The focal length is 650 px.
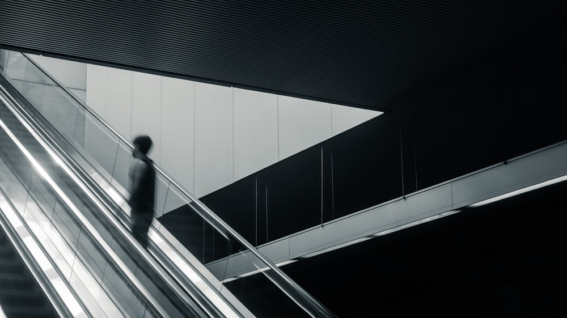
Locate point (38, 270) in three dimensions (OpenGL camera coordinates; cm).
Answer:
(-291, -132, -773)

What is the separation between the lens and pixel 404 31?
751cm

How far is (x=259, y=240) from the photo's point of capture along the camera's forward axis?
17.8m

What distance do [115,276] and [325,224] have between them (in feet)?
15.3

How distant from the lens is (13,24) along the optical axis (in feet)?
24.3

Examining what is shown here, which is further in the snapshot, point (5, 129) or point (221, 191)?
point (221, 191)

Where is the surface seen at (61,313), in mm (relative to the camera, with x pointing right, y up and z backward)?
(-2379, -1659, -6992)

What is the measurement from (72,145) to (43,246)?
4.02 metres

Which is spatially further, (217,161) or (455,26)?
(217,161)

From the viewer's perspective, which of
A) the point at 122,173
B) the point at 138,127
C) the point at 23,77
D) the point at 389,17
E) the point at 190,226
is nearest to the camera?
the point at 389,17

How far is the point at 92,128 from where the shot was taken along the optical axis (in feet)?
41.4

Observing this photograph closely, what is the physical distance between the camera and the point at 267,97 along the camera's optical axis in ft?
43.8

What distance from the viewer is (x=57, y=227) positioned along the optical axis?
9109mm

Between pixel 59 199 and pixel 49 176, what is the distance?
1.79 feet

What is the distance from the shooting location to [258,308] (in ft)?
23.8

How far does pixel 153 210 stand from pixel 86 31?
9.40 ft

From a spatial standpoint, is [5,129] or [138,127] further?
[138,127]

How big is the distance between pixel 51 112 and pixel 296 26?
7343 millimetres

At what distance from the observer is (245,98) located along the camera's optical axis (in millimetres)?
13930

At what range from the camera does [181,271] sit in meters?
8.47

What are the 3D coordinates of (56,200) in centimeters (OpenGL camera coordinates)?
(-338, -62, -973)

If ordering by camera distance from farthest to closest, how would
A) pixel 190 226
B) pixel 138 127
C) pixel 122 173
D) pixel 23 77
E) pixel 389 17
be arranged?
1. pixel 138 127
2. pixel 23 77
3. pixel 122 173
4. pixel 190 226
5. pixel 389 17

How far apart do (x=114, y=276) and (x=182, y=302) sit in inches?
40.5
